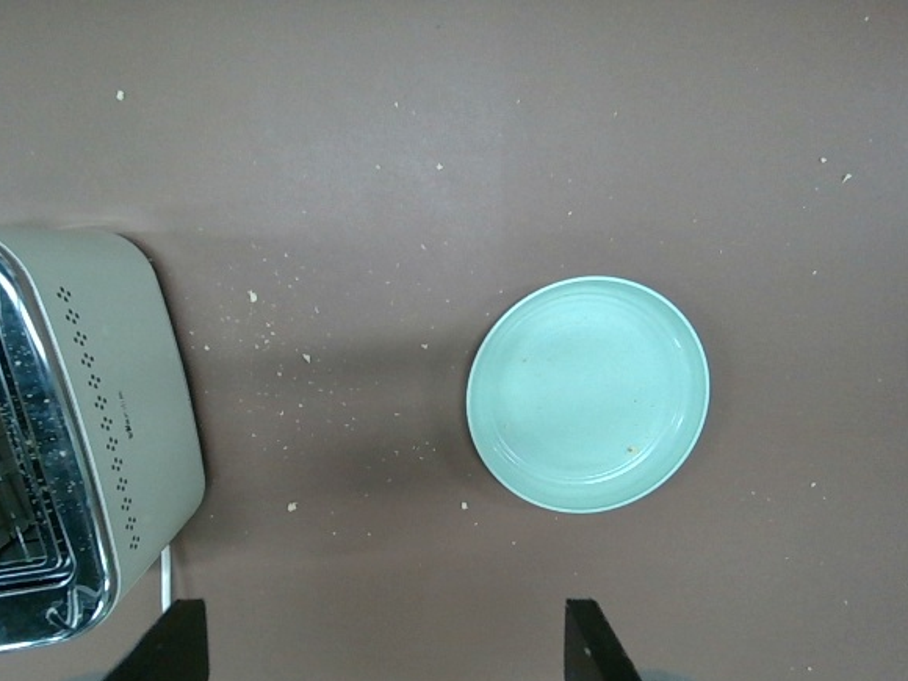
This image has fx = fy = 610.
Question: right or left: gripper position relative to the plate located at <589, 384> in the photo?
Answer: Left

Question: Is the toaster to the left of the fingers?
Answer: Yes

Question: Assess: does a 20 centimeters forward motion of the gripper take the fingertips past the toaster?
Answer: Yes

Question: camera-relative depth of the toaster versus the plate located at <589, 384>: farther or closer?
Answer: Closer

